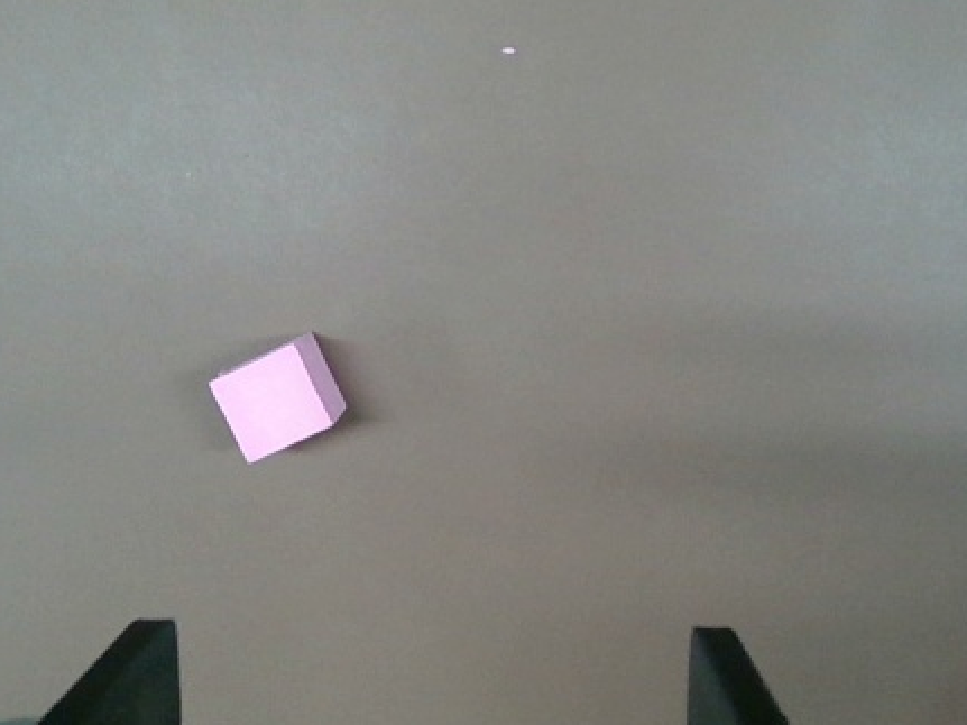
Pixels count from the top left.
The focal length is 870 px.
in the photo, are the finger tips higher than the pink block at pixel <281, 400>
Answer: nope
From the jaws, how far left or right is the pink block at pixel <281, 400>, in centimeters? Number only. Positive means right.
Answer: -12
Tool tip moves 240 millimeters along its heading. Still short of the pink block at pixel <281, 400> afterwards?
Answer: yep
